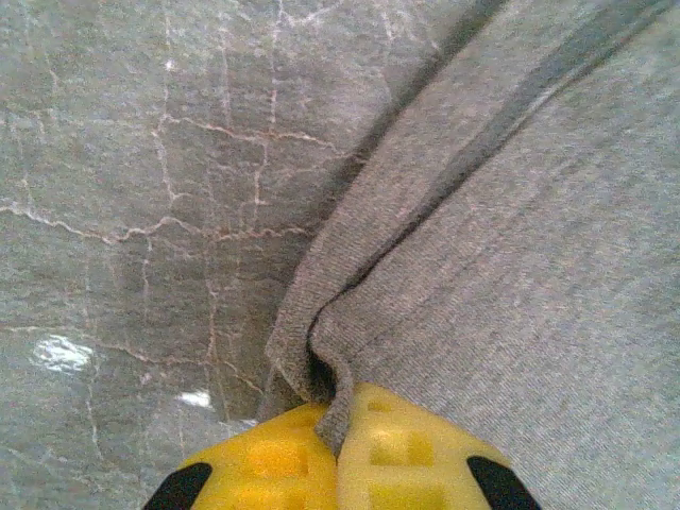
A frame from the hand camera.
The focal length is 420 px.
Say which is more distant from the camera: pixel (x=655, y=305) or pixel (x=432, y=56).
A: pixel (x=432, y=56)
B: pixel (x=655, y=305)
B
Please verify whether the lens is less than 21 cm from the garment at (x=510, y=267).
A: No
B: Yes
B
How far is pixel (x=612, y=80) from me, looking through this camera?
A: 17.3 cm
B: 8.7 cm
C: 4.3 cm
B
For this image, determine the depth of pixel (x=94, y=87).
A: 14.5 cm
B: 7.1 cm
B
